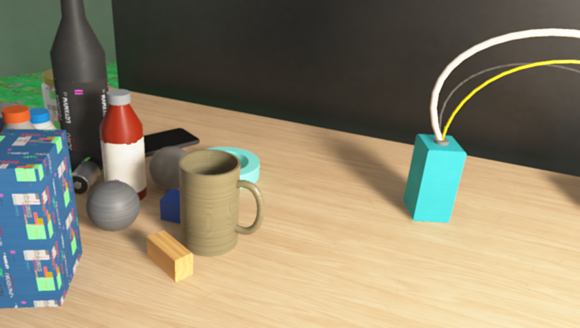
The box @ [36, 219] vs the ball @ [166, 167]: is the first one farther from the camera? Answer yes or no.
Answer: no
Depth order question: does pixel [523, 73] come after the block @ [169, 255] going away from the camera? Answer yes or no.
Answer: yes
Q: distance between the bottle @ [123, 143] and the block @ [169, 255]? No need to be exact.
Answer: about 19 cm
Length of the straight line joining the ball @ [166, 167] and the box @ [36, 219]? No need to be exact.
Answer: about 26 cm
